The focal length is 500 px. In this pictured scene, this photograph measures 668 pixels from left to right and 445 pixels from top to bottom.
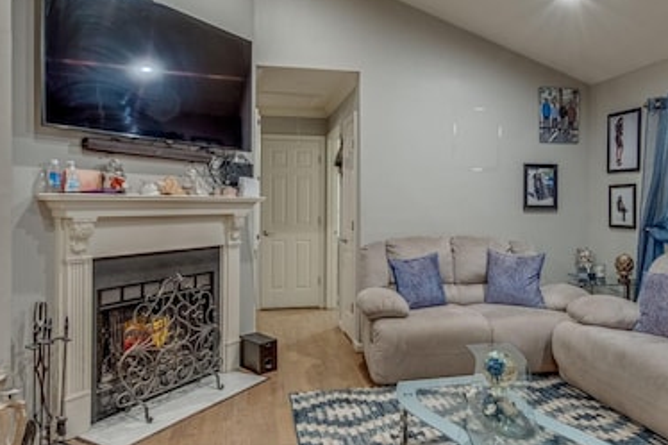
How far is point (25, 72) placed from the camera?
2510 millimetres

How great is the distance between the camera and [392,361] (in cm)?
338

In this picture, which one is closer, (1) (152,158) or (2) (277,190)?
(1) (152,158)

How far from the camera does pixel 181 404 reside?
3101 mm

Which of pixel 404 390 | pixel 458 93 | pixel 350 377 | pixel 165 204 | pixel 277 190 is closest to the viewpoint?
pixel 404 390

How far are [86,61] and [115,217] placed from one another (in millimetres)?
861

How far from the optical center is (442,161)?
14.1 feet

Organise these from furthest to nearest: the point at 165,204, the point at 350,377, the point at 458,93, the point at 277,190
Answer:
1. the point at 277,190
2. the point at 458,93
3. the point at 350,377
4. the point at 165,204

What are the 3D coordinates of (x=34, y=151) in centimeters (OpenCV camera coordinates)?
(-152, -37, 257)

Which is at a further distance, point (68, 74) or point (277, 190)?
point (277, 190)

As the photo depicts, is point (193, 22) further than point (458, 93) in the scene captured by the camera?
No

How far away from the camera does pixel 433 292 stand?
376cm

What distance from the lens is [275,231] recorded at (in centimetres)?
573

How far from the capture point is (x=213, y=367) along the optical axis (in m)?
3.50

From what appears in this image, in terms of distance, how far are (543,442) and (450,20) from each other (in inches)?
136

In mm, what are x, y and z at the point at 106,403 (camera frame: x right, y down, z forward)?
(-1283, 1014, 2920)

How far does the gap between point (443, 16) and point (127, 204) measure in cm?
302

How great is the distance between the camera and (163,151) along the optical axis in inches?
127

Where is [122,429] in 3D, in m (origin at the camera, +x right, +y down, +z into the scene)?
(-1.14, 1.11, 2.79)

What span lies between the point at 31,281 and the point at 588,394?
330 cm

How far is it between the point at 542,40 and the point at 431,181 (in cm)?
148

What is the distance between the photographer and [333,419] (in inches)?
115

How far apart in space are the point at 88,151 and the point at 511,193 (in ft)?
11.1
